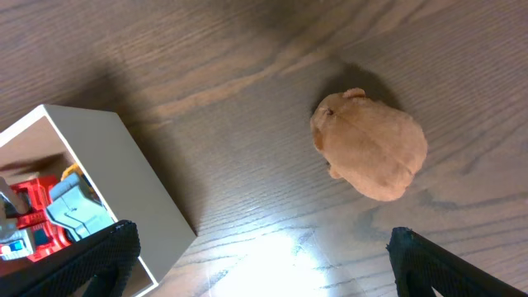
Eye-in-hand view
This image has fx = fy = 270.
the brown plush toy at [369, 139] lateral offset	Right by 9.0 cm
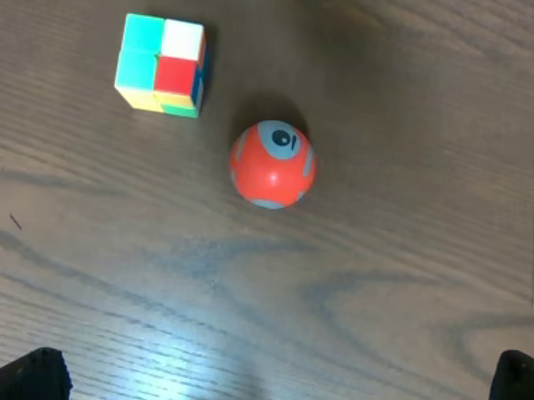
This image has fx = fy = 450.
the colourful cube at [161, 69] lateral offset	Left by 7.1 cm
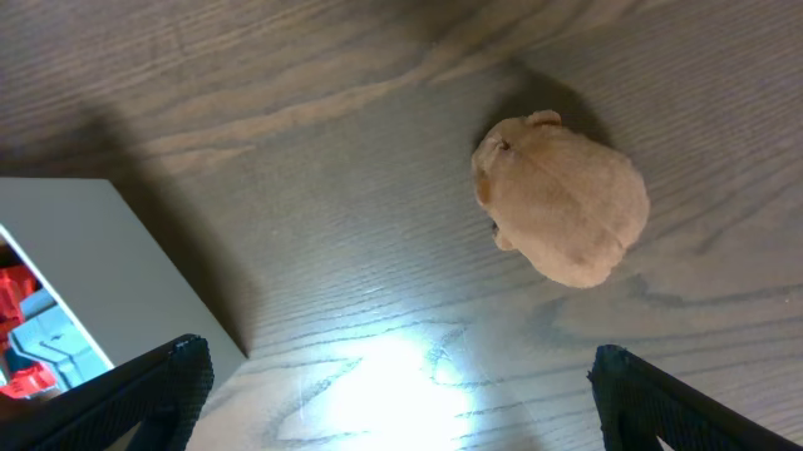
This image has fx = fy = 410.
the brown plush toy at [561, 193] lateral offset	Right by 8.8 cm
